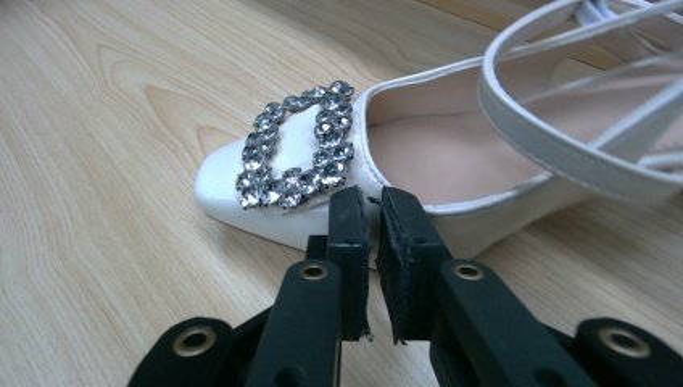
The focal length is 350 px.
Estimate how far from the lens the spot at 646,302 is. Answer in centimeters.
About 12.1 cm
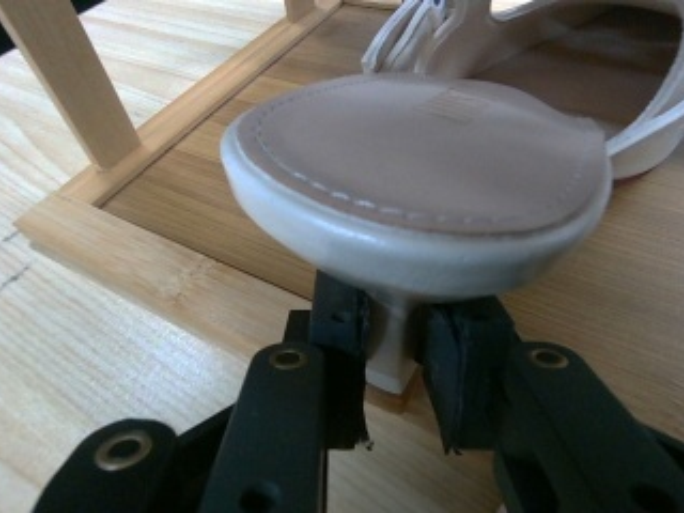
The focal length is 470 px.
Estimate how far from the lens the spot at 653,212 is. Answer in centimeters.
About 14.3 cm
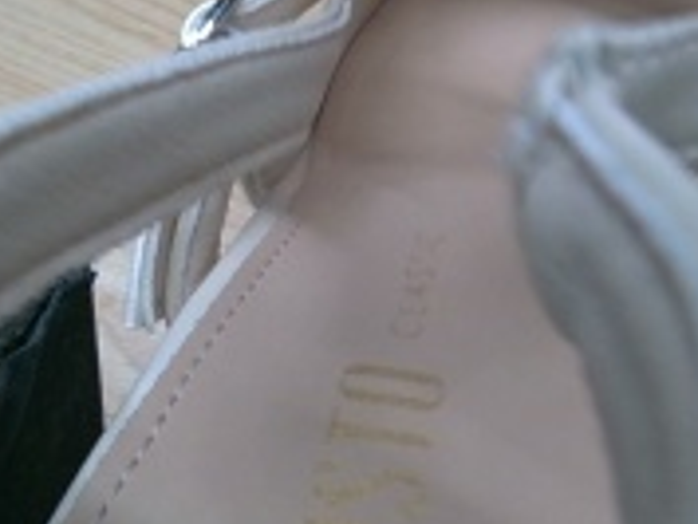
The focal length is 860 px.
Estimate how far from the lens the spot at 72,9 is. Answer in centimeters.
About 19.7 cm
